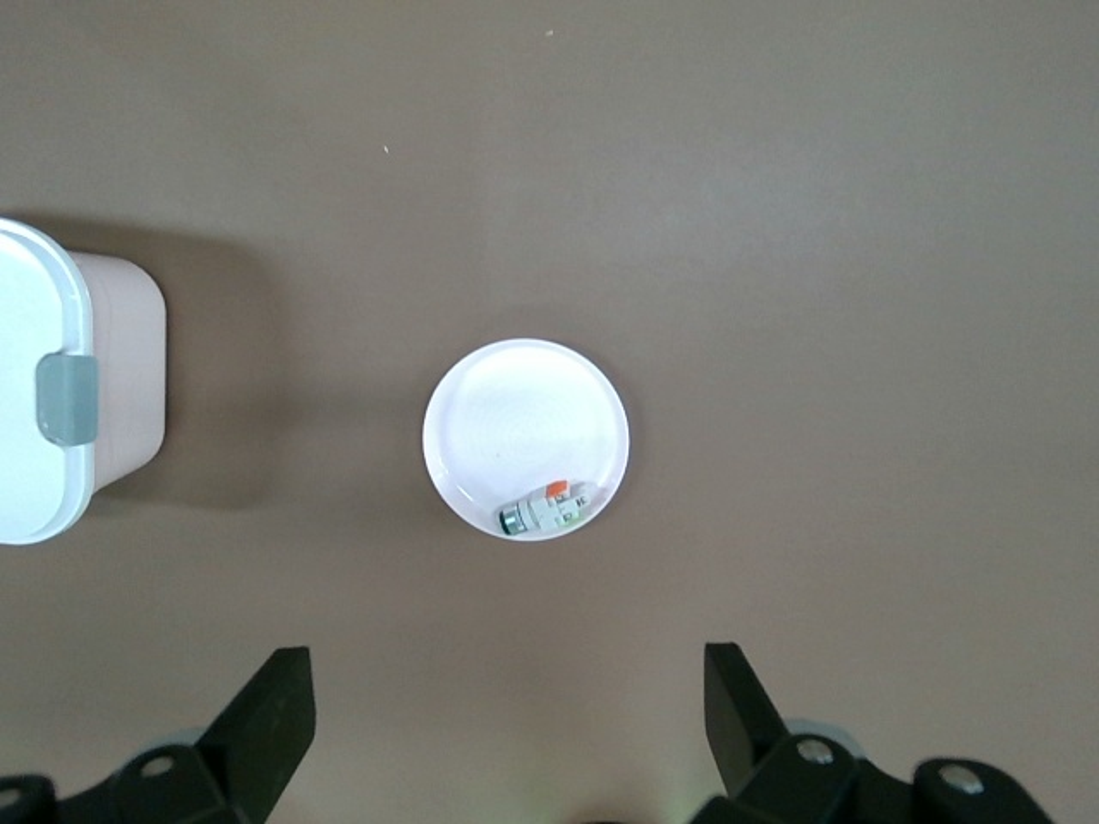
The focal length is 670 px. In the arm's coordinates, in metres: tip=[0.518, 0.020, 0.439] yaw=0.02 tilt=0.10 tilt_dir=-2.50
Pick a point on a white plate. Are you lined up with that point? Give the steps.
White plate: at (524, 416)
Spot straight below the gripper: (578, 394)
Error right in the image: about -0.048 m
Error up in the image: about -0.019 m
Image right, in the arm's axes = (cos(yaw), sin(yaw)) = (cos(0.02), sin(0.02)) = (1.000, 0.020)
Image up, in the arm's axes = (-sin(yaw), cos(yaw)) = (-0.020, 1.000)
Move = error right * image right + error up * image up = -0.048 * (1.000, 0.020) + (-0.019) * (-0.020, 1.000) = (-0.048, -0.020) m
Goal = tip + move = (0.518, 0.020) + (-0.048, -0.020) = (0.470, 0.000) m
Length of the move = sqrt((-0.048)^2 + (-0.020)^2) = 0.052 m
Lined up (within 0.02 m)? 0.052 >= 0.02, so no
